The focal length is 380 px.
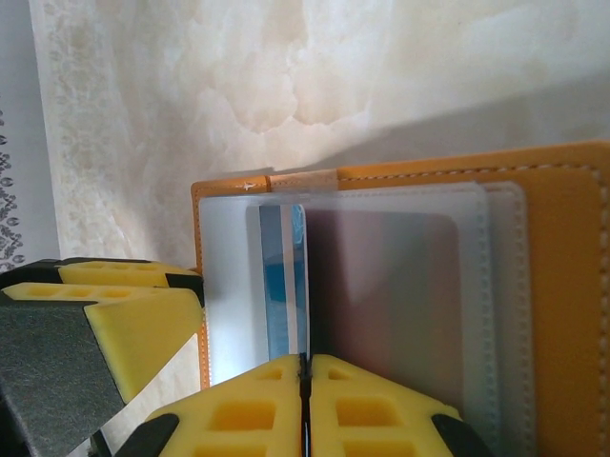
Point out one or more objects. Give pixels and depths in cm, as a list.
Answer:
- blue-and-silver striped card [281, 276]: 12.0 cm

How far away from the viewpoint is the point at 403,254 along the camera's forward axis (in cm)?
8.7

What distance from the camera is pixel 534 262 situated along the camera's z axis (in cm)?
6.8

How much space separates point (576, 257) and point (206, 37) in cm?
14.8

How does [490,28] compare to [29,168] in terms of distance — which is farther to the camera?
[29,168]

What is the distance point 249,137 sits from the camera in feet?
0.45

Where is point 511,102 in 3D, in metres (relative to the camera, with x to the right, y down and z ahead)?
(0.040, -0.025, 0.071)

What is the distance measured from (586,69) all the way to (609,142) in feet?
0.04

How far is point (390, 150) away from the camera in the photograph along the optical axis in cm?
9.4

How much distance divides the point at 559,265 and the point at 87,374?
132mm

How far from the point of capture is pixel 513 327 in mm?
72

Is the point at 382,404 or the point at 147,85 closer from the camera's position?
the point at 382,404

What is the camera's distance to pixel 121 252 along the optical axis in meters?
0.29

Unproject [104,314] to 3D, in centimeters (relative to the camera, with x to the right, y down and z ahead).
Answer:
(-6.4, 2.6, 11.8)

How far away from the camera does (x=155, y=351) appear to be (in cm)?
13.0

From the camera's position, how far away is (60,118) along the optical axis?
1.270 feet

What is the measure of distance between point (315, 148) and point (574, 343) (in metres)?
0.08

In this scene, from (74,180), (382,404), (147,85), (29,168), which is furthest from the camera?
(29,168)
